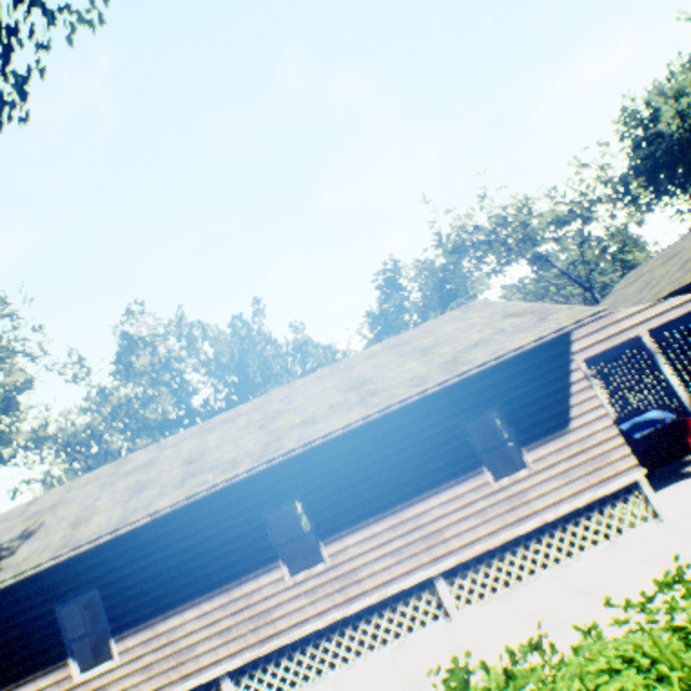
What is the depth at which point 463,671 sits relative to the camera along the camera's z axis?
4456 millimetres

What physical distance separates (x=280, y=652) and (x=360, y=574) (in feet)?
7.71

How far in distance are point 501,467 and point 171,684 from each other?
14.6m

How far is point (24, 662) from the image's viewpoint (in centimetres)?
1263

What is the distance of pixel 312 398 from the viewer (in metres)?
16.1

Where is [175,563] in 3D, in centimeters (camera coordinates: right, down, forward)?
(-391, 485, 1318)

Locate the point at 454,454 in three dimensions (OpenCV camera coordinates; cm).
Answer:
(237, 241, 1395)

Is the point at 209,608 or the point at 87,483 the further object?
the point at 87,483

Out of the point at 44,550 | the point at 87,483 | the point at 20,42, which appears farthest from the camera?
the point at 87,483

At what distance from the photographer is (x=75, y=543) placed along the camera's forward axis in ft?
39.8

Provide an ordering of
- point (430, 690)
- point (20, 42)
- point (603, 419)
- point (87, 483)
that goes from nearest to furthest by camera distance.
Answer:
1. point (430, 690)
2. point (20, 42)
3. point (603, 419)
4. point (87, 483)

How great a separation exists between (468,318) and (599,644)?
46.9 ft

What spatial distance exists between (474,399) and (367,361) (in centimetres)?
430

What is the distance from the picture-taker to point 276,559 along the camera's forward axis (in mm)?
13312

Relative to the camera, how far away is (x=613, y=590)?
1130 centimetres

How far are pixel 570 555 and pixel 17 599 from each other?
12471 millimetres

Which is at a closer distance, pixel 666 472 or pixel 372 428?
pixel 372 428

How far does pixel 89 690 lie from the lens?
1260cm

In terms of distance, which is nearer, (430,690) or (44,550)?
(430,690)

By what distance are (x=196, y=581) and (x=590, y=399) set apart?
387 inches

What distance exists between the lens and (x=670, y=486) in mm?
16314

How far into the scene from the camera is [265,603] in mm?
13124

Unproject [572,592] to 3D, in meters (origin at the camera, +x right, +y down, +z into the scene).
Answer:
(4.13, 4.55, 12.03)
